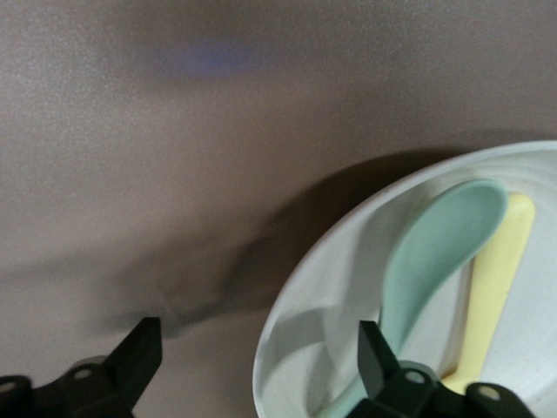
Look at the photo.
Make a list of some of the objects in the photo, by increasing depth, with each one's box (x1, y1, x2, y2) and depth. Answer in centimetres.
- green plastic spoon: [317, 179, 508, 418], 14.4 cm
- yellow plastic utensil: [442, 193, 535, 394], 15.4 cm
- white bowl: [252, 141, 557, 418], 16.6 cm

